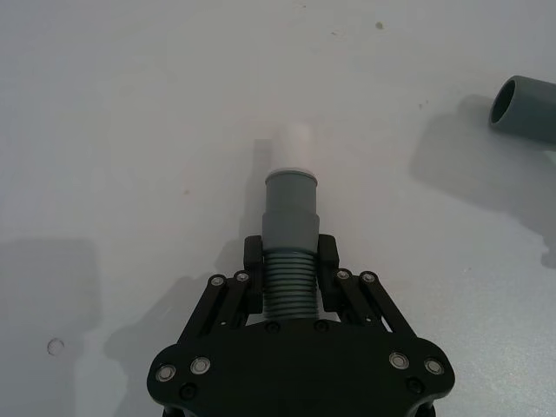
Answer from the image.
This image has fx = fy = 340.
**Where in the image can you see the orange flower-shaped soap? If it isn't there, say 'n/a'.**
n/a

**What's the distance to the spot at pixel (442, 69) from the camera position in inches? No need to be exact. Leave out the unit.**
8

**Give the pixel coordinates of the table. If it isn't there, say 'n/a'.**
(130, 131)

